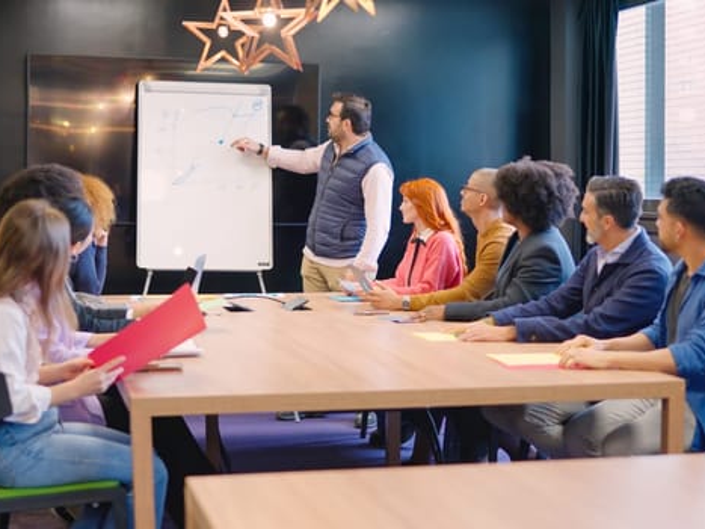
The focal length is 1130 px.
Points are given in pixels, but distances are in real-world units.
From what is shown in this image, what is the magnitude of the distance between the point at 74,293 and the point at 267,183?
2.44 metres

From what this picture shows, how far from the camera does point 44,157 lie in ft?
19.8

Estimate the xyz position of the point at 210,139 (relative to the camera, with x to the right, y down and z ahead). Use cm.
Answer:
(-78, -68, 619)

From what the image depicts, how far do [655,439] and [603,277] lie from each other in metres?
0.80

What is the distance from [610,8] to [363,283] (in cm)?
258

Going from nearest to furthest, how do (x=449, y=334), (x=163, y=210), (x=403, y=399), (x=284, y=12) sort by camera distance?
1. (x=403, y=399)
2. (x=449, y=334)
3. (x=284, y=12)
4. (x=163, y=210)

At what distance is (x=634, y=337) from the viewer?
11.2 feet

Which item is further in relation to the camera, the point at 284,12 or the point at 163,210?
the point at 163,210

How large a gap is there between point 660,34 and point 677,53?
0.19m

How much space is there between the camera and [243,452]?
517 centimetres

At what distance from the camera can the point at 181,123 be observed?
6.15 m

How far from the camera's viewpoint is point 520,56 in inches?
269

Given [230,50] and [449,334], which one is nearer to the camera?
[449,334]

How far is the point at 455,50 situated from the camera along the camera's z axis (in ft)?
22.0

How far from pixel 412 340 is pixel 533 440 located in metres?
0.48

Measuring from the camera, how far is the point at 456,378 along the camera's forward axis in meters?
2.75

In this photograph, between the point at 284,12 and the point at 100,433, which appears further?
the point at 284,12

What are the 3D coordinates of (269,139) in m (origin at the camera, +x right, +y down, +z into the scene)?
(-0.46, -0.69, 6.29)

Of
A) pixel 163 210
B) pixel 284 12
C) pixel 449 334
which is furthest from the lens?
pixel 163 210

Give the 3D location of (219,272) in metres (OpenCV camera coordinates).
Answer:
(-0.75, 0.05, 6.38)

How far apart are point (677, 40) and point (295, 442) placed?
2.84 meters

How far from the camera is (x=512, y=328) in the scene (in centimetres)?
353

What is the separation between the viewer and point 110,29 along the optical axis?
20.2 ft
